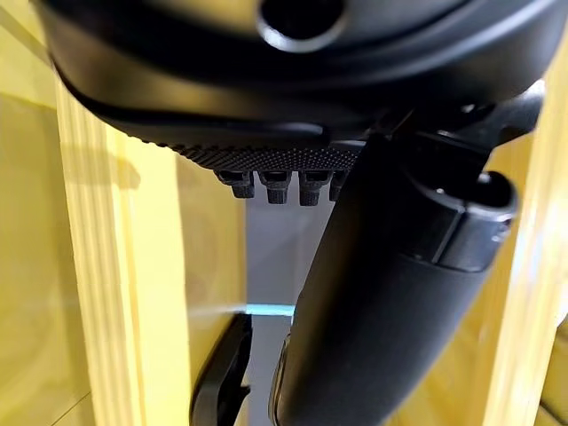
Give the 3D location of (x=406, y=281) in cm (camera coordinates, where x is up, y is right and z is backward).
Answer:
(-1.3, 2.4, -6.1)

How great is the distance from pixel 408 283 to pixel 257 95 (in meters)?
0.051

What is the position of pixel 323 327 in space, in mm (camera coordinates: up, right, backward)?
(-28, 7, -73)

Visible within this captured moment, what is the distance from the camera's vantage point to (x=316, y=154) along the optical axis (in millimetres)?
81

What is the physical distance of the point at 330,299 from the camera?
7.1cm

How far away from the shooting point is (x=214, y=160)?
87 mm

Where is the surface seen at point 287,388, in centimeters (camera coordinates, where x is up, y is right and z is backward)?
(-5.5, -0.4, -9.0)

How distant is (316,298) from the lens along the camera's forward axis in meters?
0.076

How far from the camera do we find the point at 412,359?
0.070 metres

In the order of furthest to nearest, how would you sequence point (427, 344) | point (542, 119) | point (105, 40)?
point (542, 119) → point (427, 344) → point (105, 40)

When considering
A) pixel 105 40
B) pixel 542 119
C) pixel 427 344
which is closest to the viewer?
pixel 105 40

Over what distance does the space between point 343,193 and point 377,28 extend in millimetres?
36

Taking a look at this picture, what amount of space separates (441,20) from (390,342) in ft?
0.217

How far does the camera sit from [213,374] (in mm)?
388

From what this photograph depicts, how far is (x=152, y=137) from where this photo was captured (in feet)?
0.218

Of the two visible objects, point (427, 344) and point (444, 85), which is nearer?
point (444, 85)

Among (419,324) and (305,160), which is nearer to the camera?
(419,324)

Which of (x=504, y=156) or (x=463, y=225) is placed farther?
(x=504, y=156)

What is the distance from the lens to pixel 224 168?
0.094m

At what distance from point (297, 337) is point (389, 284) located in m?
0.038

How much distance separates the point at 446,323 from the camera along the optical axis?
0.066 metres

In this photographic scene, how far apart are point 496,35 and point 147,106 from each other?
6.3 cm
